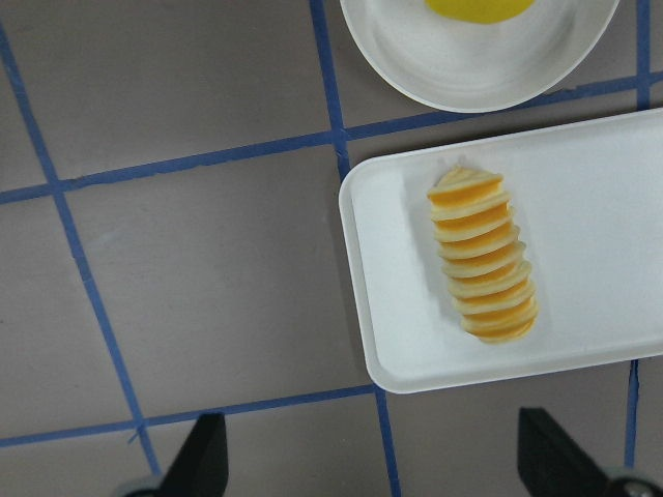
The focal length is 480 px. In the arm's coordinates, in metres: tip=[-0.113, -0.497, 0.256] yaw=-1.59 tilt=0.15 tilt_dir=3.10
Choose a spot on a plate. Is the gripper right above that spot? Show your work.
Plate: at (583, 181)
Where the gripper would land: (348, 239)
Offset right in the image ≈ 0.195 m
Offset up in the image ≈ 0.044 m
Image right, in the arm's axes = (cos(yaw), sin(yaw)) = (cos(-1.59), sin(-1.59)) = (-0.019, -1.000)
Image up, in the arm's axes = (-sin(yaw), cos(yaw)) = (1.000, -0.019)
Move = offset right * image right + offset up * image up = 0.195 * (-0.019, -1.000) + 0.044 * (1.000, -0.019) = (0.040, -0.196) m
Target = tip + move = (-0.113, -0.497) + (0.040, -0.196) = (-0.073, -0.693) m
Distance to move = sqrt(0.040^2 + (-0.196)^2) = 0.200 m
Lined up (within 0.02 m)? 0.200 >= 0.02, so no
